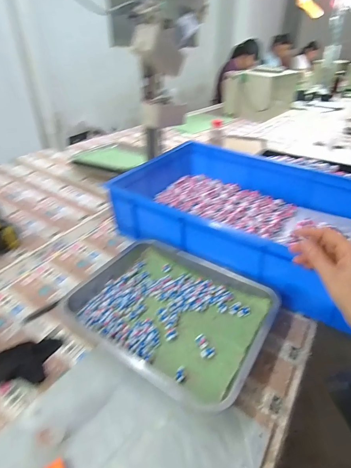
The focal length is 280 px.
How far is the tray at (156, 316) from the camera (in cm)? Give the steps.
Endpoints: (73, 290), (247, 377)
Actual size ≈ 37.4 cm
Apparent size = √((247 − 73)² + (377 − 290)²) = 195 px
Depth = focal length × actual size / apparent size = 280 × 37.4 / 195 = 53.7 cm
